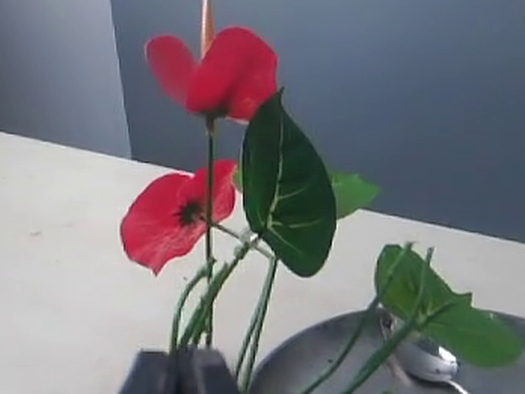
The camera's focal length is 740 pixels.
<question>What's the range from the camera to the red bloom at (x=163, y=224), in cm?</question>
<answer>38.4 cm</answer>
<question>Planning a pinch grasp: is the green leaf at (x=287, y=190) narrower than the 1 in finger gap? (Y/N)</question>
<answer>N</answer>
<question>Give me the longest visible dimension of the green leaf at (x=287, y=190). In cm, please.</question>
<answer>7.1 cm</answer>
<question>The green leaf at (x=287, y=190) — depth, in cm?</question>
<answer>32.5 cm</answer>
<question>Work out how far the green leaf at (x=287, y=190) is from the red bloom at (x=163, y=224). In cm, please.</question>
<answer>8.3 cm</answer>
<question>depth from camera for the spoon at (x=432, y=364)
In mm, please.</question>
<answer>484 mm</answer>
